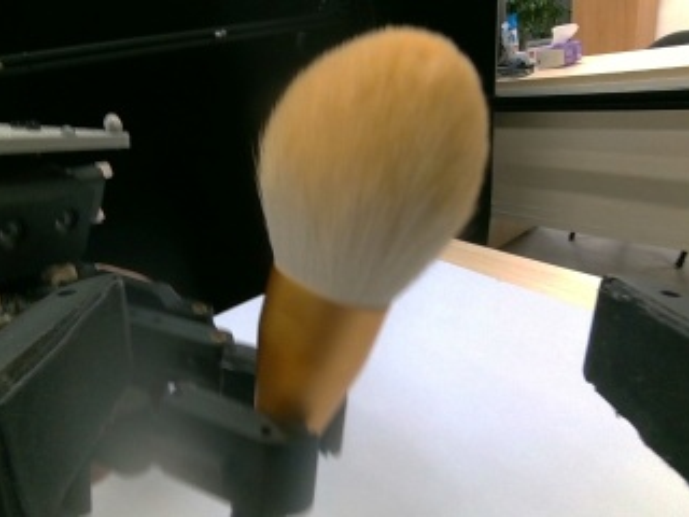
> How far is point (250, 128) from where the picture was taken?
Depth: 133.5 cm.
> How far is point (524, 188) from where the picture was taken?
Depth: 167.5 cm.
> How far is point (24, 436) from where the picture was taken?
Depth: 5.7 cm.
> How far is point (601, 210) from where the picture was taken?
Depth: 149.3 cm.
